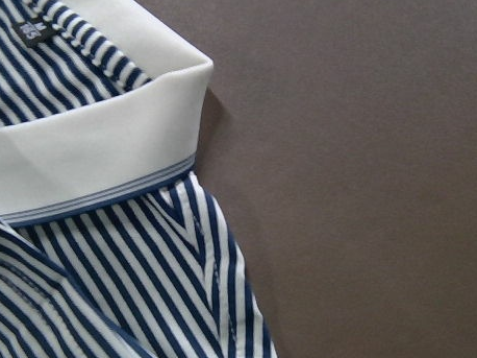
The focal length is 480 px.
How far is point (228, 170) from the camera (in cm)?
18.8
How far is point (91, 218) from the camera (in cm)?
18.8
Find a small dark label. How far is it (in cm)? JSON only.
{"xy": [33, 30], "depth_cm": 20.2}
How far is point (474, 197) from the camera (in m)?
0.17
